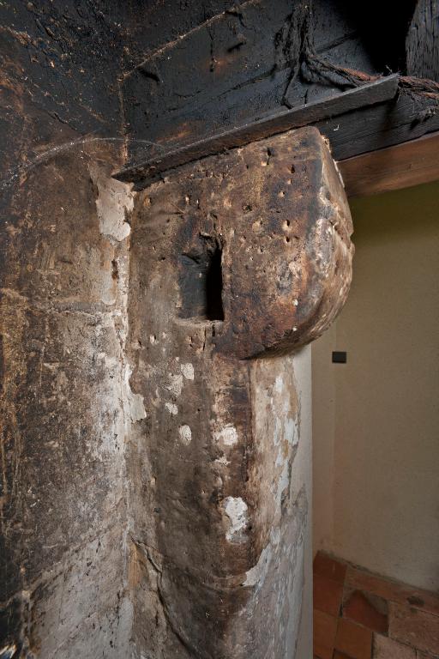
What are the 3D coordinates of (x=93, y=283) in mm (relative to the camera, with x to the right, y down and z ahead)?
(-362, -131, 905)

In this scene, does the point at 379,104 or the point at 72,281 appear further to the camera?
the point at 72,281

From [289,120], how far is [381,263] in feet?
6.18

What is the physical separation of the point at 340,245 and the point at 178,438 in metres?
0.67

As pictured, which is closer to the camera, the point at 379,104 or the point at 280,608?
the point at 379,104

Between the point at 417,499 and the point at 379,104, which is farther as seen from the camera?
the point at 417,499

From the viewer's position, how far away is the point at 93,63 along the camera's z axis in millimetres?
910

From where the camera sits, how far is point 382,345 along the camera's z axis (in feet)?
7.63

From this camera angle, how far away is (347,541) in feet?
8.33

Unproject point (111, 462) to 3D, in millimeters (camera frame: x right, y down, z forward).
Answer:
(-325, 397, 946)

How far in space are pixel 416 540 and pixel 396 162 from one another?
2.64 m

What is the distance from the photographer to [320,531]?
2.63m

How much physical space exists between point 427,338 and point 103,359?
217 cm

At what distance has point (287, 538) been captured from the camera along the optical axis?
1.06 meters

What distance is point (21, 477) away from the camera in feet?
2.43

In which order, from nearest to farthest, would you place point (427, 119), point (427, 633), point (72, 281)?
point (427, 119) < point (72, 281) < point (427, 633)

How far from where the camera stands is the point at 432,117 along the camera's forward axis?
0.68 metres

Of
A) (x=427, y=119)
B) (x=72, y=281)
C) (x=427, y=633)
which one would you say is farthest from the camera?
(x=427, y=633)

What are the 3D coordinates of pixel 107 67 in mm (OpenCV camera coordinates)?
(-337, -789, 952)

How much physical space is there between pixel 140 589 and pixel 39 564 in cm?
38

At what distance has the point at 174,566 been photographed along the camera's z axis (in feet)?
3.02

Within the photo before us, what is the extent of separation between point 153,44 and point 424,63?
75 cm

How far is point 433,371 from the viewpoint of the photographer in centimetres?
217
